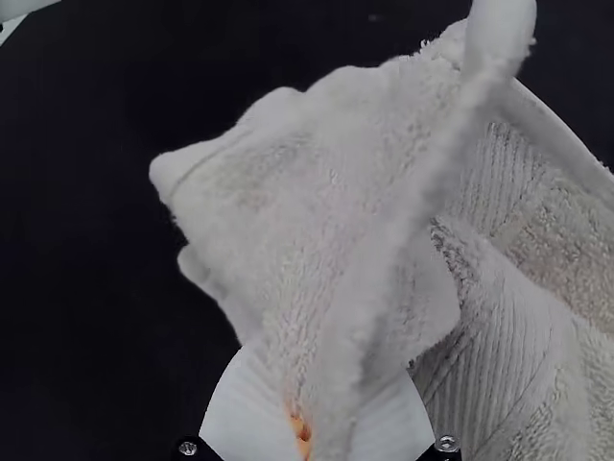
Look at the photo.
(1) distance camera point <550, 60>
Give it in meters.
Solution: 0.182 meters
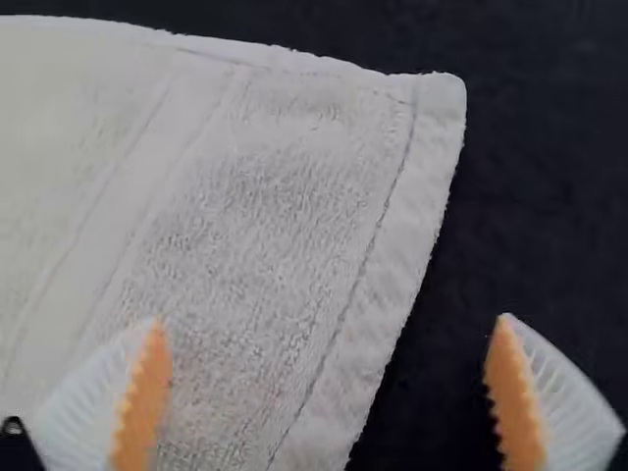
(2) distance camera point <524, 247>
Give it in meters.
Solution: 0.127 meters
